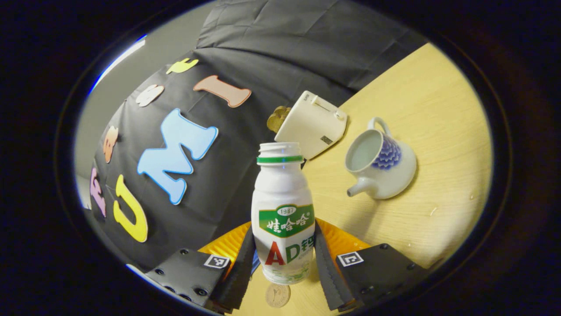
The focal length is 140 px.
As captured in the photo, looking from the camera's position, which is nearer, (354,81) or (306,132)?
(306,132)

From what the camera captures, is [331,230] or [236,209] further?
[236,209]

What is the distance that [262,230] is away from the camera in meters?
0.106

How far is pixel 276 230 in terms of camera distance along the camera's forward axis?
0.333ft

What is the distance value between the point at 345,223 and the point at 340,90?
23.15 inches

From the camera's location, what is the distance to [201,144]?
0.510 m

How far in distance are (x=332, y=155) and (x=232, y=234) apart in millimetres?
364

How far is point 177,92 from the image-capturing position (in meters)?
0.533

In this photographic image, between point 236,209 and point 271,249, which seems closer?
point 271,249

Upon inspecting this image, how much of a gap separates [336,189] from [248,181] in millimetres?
348

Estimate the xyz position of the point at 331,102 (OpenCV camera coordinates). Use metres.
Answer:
(0.223, -0.293, 0.541)

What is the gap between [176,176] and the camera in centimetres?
45.6

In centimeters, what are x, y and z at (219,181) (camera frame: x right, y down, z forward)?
(-23.5, 9.0, 50.1)

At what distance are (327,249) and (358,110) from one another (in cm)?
44.2

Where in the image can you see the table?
[438,131]

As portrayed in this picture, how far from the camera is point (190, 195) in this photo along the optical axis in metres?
0.457

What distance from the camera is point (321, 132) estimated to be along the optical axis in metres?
0.368

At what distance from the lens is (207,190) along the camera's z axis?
1.578 ft

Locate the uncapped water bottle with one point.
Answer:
(283, 210)
